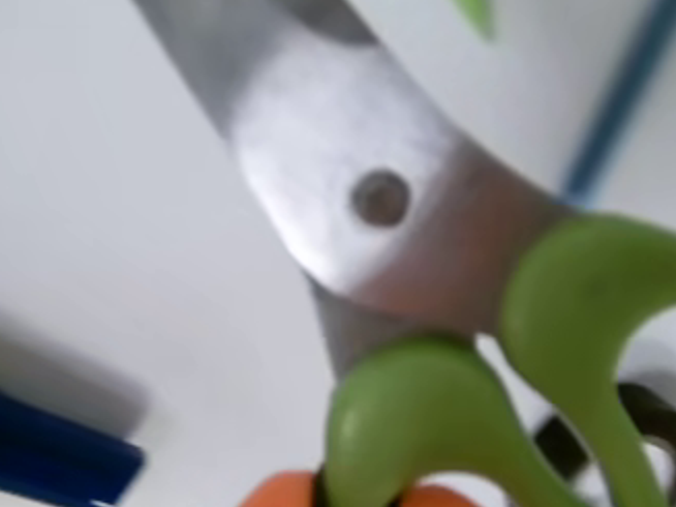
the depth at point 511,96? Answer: Close to 6.2in.
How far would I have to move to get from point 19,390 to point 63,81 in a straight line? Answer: I'd say 2.5in.
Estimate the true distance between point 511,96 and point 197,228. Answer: Approximately 2.9in.
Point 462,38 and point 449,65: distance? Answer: My estimate is 0.2in.
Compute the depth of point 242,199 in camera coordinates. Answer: The depth is 5.9in.
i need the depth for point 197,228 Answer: Close to 5.8in.
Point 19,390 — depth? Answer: Estimated at 5.9in.
